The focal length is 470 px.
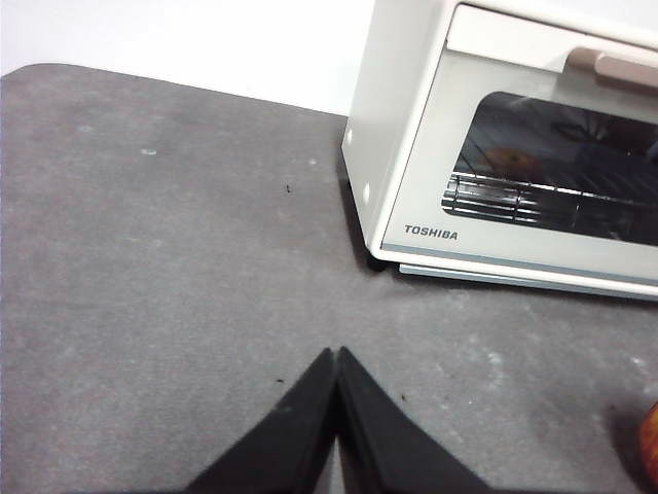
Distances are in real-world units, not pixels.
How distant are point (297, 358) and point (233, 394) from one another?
1.80 inches

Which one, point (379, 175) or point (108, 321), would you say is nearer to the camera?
point (108, 321)

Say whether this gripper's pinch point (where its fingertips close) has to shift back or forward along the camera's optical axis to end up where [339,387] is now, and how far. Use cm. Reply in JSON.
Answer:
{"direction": "back", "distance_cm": 2.3}

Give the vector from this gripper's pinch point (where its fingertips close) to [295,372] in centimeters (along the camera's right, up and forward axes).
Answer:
(-2.5, -4.4, 15.1)

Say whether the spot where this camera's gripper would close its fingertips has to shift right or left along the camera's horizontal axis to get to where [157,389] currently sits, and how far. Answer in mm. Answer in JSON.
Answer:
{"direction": "left", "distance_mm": 94}

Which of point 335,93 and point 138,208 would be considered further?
point 335,93

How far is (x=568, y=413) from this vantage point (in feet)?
0.971

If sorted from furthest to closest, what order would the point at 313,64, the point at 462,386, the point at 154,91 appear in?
the point at 313,64 → the point at 154,91 → the point at 462,386

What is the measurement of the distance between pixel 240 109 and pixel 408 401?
49.2cm

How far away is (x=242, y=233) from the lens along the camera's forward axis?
0.385m

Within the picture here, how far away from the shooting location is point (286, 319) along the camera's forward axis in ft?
1.017

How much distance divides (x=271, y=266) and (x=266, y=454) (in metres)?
0.285

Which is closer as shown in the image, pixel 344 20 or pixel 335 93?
pixel 344 20

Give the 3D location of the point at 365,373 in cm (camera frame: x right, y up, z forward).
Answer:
(0.6, -2.7, 10.2)

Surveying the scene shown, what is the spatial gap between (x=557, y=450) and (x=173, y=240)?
0.960 feet

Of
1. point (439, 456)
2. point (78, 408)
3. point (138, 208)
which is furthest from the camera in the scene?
point (138, 208)

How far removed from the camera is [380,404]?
0.088 metres

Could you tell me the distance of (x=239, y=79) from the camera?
0.684 meters

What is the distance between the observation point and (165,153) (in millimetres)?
478

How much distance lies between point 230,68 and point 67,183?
1.170 ft

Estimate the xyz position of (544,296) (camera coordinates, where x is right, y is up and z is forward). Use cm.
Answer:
(17.9, -4.3, 40.4)

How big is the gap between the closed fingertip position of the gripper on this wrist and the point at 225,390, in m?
0.151

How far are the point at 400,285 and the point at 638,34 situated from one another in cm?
22.1

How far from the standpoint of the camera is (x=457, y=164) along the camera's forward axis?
0.312 m

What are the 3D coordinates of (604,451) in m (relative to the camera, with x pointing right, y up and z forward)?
(0.157, -0.120, 0.276)

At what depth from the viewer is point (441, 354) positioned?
315 millimetres

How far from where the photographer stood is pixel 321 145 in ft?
1.951
